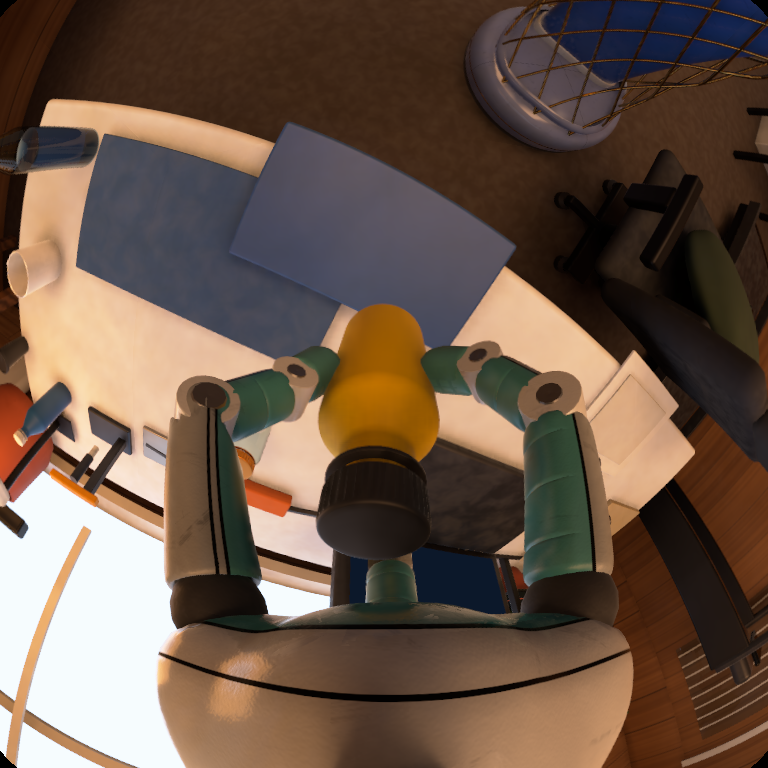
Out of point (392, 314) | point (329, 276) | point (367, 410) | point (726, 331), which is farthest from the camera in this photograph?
point (726, 331)

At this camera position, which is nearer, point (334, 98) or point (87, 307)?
point (87, 307)

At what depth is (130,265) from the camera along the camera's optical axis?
1.167 ft

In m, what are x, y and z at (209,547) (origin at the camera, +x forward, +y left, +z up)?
(0.045, 0.031, -0.029)

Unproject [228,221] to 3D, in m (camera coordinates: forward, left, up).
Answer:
(0.344, 0.201, 0.210)

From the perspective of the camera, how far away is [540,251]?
1068 millimetres

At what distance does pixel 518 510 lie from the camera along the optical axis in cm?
67.6

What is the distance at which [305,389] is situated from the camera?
0.098 meters

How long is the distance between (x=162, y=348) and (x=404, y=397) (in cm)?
52.3

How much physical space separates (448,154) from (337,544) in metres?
1.177

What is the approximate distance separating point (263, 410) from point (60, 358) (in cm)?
76.2

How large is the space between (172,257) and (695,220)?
1271mm

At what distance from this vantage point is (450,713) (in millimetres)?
16

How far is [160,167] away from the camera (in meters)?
0.288

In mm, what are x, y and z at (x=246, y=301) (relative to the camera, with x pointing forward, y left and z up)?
(405, 190, 114)

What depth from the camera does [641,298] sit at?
0.516 m

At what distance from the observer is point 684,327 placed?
39.9 cm

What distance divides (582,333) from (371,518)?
0.532 m

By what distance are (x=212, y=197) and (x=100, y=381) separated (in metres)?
0.459

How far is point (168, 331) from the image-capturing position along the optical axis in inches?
17.18

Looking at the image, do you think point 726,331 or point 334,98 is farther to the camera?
point 334,98

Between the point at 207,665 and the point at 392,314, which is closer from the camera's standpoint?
the point at 207,665

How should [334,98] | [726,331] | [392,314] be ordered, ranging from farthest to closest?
1. [334,98]
2. [726,331]
3. [392,314]
